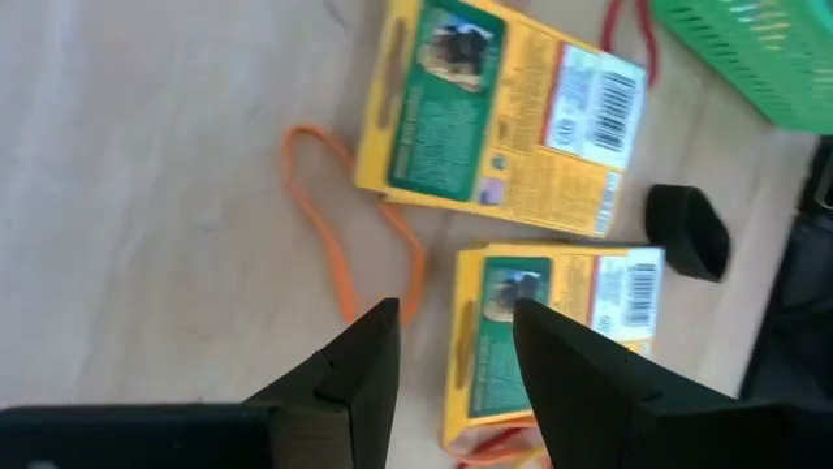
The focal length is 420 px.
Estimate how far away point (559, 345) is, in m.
0.080
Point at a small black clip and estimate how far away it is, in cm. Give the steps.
Location: (687, 231)
Edge pixels: (646, 233), (726, 233)
Size in the image = 726 - 646 = 80 px
Physical size: about 3.6 cm
Distance from the camera = focal length * physical size / size in the image = 420 * 3.6 / 80 = 18.9 cm
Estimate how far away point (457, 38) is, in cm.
13.5
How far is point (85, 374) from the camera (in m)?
0.116
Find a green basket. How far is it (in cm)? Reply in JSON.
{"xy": [763, 52], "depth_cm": 16.7}
